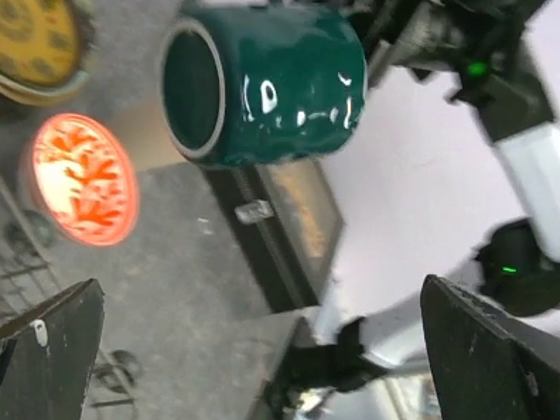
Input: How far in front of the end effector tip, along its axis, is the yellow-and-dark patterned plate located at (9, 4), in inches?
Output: 14.3in
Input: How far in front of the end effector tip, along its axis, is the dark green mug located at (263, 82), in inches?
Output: 5.4in
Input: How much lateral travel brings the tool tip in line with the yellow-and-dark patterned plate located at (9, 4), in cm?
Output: left: 22.0cm
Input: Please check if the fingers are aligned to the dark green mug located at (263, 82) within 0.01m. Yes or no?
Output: no
